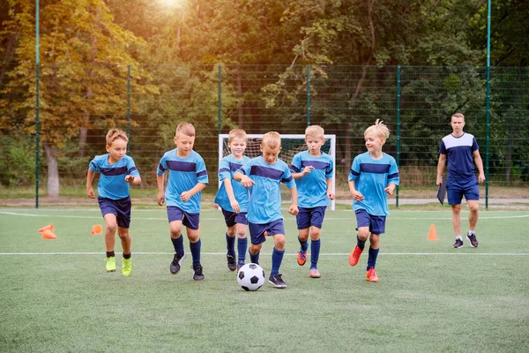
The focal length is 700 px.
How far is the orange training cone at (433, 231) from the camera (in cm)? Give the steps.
Edge pixels: (432, 223), (432, 240)
Real size ~ 27.0 cm
Size in pixels = 240 - 223 = 17 px
Distance from the camera = focal length * real size / size in pixels = 700 * 27.0 / 17 = 1111.8 cm
